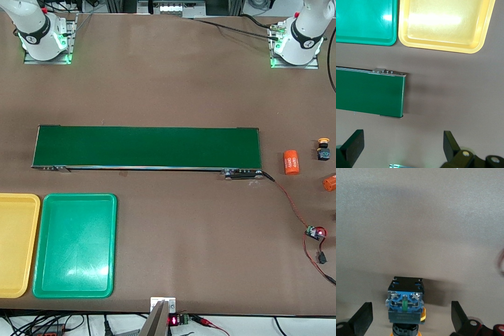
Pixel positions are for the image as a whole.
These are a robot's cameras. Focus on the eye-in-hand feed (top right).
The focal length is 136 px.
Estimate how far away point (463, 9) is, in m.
0.405
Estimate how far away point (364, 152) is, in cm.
64.6
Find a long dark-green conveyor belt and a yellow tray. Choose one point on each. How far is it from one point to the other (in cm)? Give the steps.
Long dark-green conveyor belt: pixel (350, 91), depth: about 46.0 cm
Yellow tray: pixel (446, 24), depth: about 42.4 cm
Offset in the image plane: about 38.3 cm
Depth offset = 46.0 - 42.4 = 3.6 cm
Total distance = sqrt(offset in the image plane^2 + depth offset^2) = sqrt(38.3^2 + 3.6^2) = 38.5 cm
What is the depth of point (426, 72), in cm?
48.4
